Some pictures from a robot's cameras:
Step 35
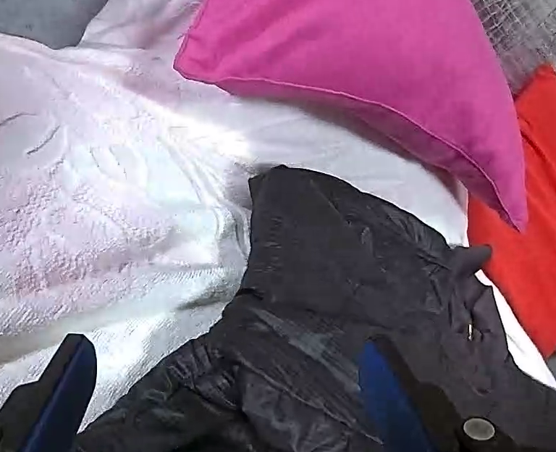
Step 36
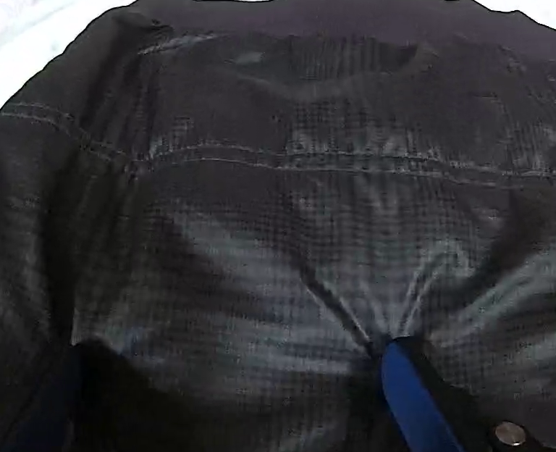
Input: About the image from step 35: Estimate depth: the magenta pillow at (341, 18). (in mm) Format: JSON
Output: {"answer_mm": 235}
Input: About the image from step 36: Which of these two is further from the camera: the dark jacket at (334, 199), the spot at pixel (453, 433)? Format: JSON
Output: {"answer": "dark jacket at (334, 199)"}
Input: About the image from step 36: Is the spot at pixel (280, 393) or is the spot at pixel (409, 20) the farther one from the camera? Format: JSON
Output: {"answer": "spot at pixel (409, 20)"}
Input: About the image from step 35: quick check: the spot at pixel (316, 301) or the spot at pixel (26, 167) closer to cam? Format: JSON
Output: {"answer": "spot at pixel (26, 167)"}
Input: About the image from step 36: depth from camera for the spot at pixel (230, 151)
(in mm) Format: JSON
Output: {"answer_mm": 144}
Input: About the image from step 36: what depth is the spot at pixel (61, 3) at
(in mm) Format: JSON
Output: {"answer_mm": 308}
